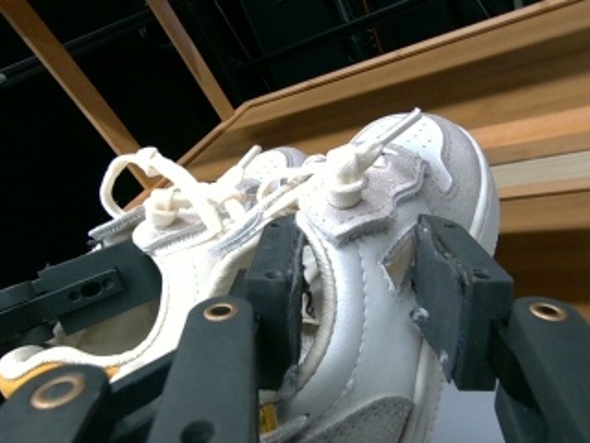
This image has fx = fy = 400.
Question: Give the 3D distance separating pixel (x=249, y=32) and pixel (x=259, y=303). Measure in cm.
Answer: 162.0cm

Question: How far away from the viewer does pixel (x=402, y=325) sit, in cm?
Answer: 9.4cm

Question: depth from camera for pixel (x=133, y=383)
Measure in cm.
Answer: 6.6cm

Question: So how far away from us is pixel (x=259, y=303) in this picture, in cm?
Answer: 7.5cm

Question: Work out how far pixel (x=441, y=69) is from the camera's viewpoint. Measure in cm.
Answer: 30.4cm

